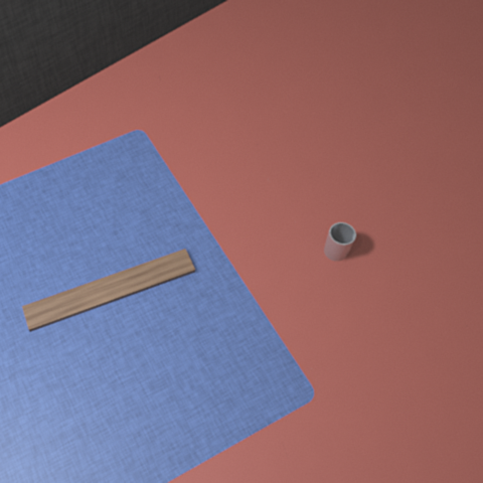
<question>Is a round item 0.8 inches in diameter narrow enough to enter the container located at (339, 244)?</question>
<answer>Yep</answer>
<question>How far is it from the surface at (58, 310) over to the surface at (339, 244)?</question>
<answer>13.6 inches</answer>
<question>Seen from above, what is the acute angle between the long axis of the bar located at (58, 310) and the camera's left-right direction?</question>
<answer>25 degrees</answer>
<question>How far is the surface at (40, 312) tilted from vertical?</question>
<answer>90 degrees</answer>
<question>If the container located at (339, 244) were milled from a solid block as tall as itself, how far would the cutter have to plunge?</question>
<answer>1.5 inches</answer>
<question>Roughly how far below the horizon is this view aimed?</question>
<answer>58 degrees</answer>
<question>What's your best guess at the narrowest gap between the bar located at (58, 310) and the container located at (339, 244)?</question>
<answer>6.5 inches</answer>
